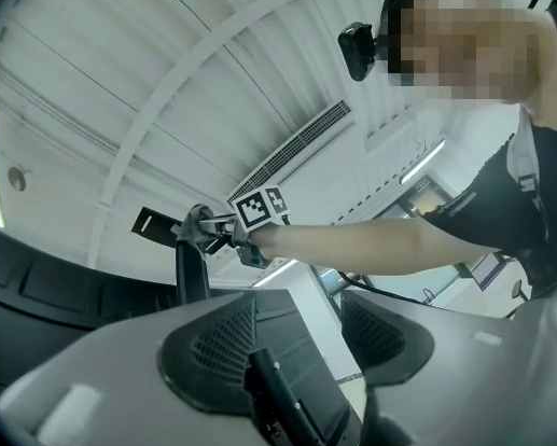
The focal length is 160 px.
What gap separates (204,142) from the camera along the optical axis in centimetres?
124.7

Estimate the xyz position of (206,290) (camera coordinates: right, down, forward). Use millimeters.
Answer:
(-158, 146, 332)

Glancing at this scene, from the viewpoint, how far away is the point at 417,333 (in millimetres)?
38

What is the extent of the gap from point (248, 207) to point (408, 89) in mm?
2628

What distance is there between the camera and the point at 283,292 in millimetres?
783

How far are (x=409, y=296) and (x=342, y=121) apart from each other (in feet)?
11.362

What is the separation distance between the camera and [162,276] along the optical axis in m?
2.359

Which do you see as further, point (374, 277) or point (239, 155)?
point (374, 277)

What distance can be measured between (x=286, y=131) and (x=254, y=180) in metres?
0.567

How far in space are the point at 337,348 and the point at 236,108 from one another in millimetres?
4148

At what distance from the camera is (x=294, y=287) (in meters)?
3.774

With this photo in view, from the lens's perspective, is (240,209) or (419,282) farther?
(419,282)

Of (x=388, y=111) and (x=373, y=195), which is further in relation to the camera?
(x=373, y=195)

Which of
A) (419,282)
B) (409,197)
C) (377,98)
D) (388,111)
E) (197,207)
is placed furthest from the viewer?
(409,197)

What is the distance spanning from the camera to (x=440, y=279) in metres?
2.255

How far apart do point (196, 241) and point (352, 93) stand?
187.3 cm

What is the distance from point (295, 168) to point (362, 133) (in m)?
0.758

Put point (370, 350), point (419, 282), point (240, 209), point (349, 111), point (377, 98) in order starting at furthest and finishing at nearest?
point (419, 282) > point (377, 98) > point (349, 111) > point (240, 209) > point (370, 350)

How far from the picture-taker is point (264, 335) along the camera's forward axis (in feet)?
1.546

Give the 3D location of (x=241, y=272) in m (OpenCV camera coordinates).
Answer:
(-0.716, 0.949, 3.101)

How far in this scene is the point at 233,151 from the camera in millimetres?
1408

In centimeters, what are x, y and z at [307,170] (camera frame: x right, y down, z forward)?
(27.3, -50.3, 149.1)

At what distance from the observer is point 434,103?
143.9cm
